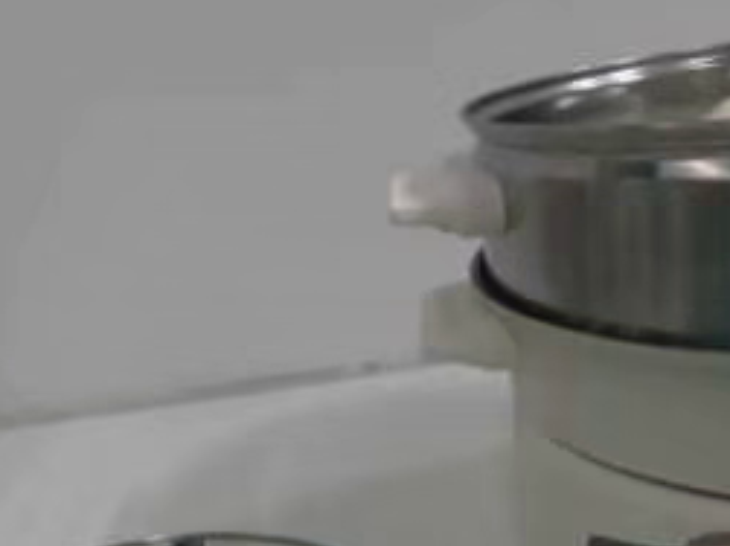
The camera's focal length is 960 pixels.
front-most of point (402, 437), point (321, 300)	point (402, 437)
front-most of point (103, 297), point (350, 451)	point (350, 451)
point (53, 332) range from camera	28.9 inches
range to point (629, 33)	27.2 inches
depth at point (350, 175)	28.0 inches
d(point (350, 175), point (350, 451))	8.3 inches
